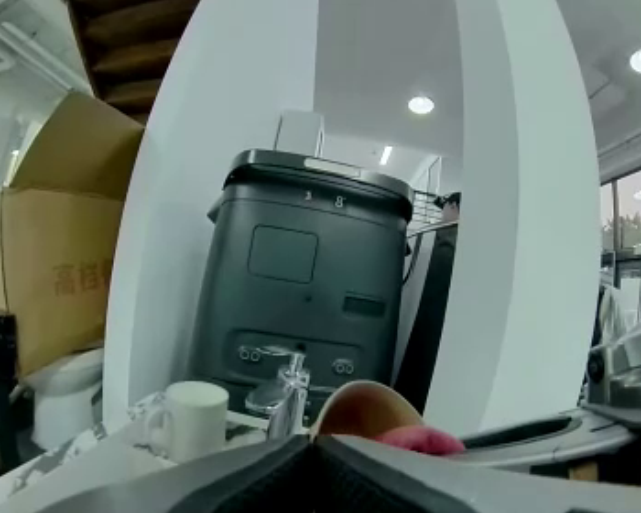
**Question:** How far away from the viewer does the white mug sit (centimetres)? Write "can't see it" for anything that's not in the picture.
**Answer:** 28.4 centimetres

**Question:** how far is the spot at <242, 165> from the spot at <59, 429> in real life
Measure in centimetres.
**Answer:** 106.5 centimetres

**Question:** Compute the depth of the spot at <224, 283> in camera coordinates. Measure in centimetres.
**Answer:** 65.1 centimetres

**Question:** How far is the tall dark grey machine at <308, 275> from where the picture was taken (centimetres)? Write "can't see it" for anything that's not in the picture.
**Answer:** 66.1 centimetres

